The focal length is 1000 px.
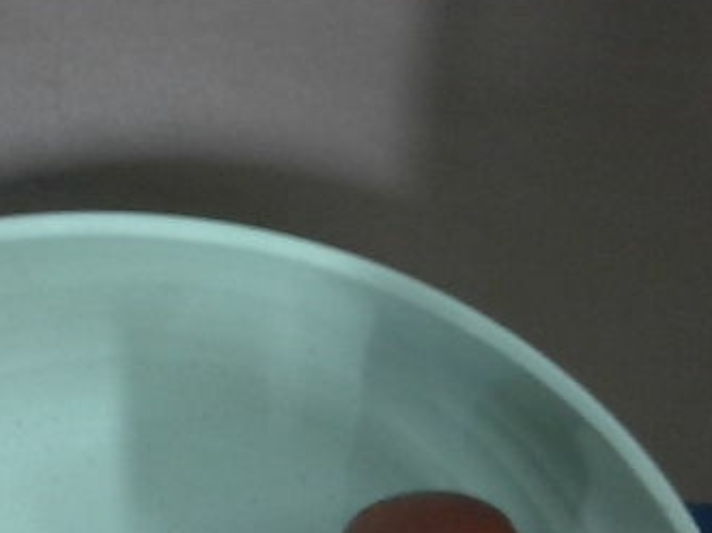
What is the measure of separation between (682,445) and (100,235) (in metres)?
0.105

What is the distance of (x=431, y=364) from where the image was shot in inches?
5.83

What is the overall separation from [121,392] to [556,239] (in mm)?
75

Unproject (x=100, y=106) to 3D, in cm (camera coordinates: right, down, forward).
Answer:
(-4.0, -2.5, 15.5)

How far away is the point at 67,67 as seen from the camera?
153mm

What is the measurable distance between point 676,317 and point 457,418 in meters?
0.043

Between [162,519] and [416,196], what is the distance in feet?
0.224

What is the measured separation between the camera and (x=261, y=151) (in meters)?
0.158

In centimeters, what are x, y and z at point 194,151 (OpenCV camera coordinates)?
(-2.5, -1.8, 15.7)

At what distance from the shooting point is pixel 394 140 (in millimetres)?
159

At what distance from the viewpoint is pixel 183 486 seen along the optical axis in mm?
165

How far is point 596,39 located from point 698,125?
0.022 meters

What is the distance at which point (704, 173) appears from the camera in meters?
0.163

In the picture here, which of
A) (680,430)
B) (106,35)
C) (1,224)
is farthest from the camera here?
(680,430)

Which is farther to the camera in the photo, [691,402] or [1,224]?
[691,402]

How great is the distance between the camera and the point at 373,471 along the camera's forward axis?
0.164 metres

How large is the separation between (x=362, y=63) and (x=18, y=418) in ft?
0.258

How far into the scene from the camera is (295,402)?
0.160m

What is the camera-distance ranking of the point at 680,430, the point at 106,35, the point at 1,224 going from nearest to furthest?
the point at 1,224 < the point at 106,35 < the point at 680,430

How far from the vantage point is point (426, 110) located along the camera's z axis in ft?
0.518

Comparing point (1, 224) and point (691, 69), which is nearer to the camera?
point (1, 224)

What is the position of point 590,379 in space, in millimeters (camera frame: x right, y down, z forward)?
(40, 19, 170)
